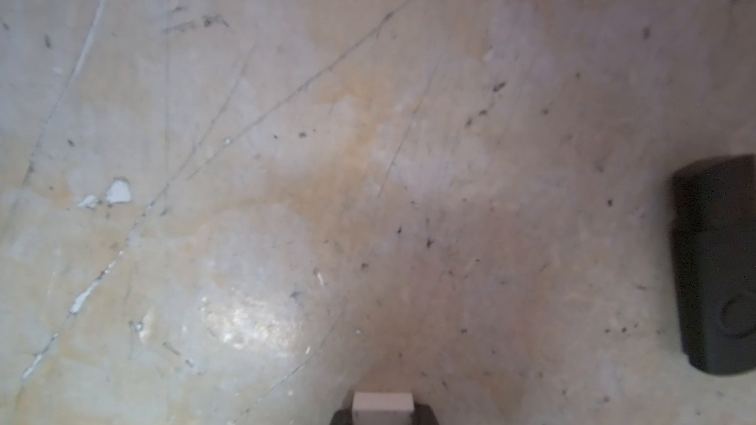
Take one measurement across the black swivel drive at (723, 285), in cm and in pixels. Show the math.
Actual size ≈ 5.5 cm
Edges: (710, 158), (733, 375)
Size in the image = √((733 − 710)² + (375 − 158)²) = 218 px
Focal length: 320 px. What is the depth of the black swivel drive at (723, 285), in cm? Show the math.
Distance = focal length × actual size / size in the image = 320 × 5.5 / 218 = 8.1 cm
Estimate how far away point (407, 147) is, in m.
0.083
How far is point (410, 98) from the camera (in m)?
0.080
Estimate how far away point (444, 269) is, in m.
0.090
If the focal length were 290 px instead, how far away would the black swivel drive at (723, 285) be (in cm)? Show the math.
Distance = focal length × actual size / size in the image = 290 × 5.5 / 218 = 7.3 cm
